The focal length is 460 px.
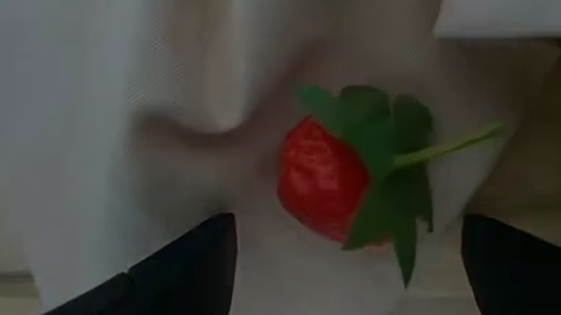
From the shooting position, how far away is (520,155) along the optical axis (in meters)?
0.093

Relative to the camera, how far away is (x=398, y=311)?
11.0 centimetres

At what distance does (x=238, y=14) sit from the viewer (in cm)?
8.1

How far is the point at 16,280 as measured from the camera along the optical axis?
16.6cm

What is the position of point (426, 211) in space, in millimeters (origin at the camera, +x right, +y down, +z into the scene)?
(29, 11, 88)

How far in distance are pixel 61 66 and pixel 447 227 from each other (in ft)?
0.353

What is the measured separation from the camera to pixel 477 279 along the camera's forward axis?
0.314 feet

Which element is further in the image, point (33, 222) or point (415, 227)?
point (33, 222)

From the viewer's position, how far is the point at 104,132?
9.6 centimetres

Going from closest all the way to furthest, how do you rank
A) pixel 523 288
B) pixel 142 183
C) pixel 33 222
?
1. pixel 523 288
2. pixel 142 183
3. pixel 33 222

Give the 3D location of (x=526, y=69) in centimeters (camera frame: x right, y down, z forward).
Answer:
(4.9, -1.8, 8.7)

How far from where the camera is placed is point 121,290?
0.070m

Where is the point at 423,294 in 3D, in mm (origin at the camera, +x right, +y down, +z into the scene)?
(35, 33, 107)

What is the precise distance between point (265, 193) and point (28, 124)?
0.251ft

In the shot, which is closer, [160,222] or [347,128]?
[347,128]

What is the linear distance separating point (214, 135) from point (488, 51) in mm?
57

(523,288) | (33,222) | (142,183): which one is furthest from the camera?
(33,222)

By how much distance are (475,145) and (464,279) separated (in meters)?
0.033

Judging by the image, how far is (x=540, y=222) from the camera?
9.4 centimetres

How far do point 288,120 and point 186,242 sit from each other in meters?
0.033

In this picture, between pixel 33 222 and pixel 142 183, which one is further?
pixel 33 222

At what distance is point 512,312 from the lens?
0.082 m
